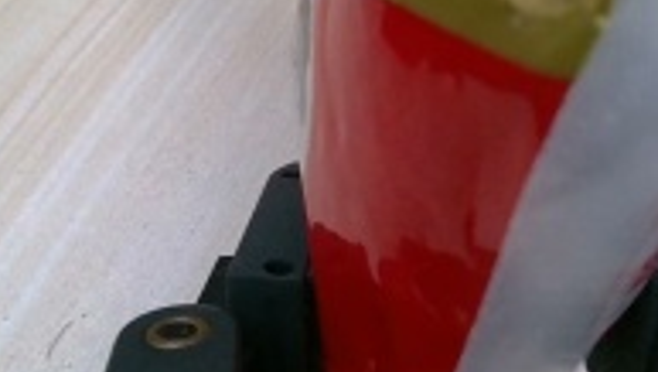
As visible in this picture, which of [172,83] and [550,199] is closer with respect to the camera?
[550,199]

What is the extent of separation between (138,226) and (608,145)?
0.447 feet

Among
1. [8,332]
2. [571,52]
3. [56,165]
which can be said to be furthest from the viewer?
[56,165]

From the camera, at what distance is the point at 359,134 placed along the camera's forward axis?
7.3cm

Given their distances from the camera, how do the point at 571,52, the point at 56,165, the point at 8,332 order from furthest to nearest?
the point at 56,165 > the point at 8,332 > the point at 571,52

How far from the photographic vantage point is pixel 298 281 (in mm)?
83

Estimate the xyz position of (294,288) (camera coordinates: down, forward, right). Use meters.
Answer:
(0.011, 0.082, -0.004)

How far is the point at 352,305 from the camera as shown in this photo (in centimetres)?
8.1

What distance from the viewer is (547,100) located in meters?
0.059

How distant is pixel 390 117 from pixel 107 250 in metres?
0.122

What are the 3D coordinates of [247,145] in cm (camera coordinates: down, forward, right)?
(-1.0, 19.2, -2.0)

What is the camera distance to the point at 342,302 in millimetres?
82

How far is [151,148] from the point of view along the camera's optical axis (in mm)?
191

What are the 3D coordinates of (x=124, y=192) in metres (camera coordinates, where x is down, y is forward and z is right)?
(0.002, 0.184, -0.048)

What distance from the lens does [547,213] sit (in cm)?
6.5

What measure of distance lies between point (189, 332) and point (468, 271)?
30 millimetres

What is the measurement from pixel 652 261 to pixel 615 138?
0.023m

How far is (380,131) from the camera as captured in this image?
70 millimetres

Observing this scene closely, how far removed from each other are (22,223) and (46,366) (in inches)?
1.43

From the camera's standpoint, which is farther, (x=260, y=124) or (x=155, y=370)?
(x=260, y=124)

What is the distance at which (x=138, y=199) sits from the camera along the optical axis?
0.599 feet

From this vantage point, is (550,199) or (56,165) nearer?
(550,199)
